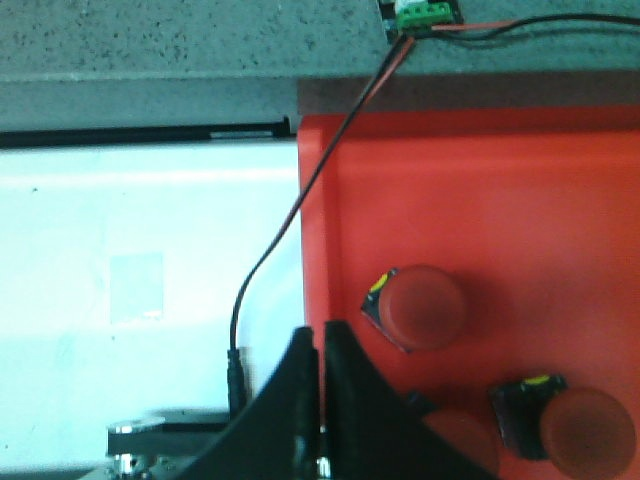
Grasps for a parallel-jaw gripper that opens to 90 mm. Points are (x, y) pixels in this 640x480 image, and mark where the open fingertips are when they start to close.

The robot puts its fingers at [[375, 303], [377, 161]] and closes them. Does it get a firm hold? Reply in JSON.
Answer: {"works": false, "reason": "finger_hits_object"}

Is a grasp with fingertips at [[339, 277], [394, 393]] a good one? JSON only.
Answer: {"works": false, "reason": "slips"}

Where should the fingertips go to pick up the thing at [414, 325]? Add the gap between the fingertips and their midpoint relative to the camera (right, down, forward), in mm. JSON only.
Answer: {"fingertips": [[384, 257], [440, 370]], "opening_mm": 61, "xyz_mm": [44, 41, 242]}

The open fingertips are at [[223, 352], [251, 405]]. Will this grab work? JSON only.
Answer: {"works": false, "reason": "slips"}

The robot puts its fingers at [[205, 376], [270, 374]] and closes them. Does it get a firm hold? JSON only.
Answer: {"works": true}

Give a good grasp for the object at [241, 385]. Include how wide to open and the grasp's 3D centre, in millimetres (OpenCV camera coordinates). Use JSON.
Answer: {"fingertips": [[208, 377], [266, 380]], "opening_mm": 33, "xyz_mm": [-48, 84, 276]}

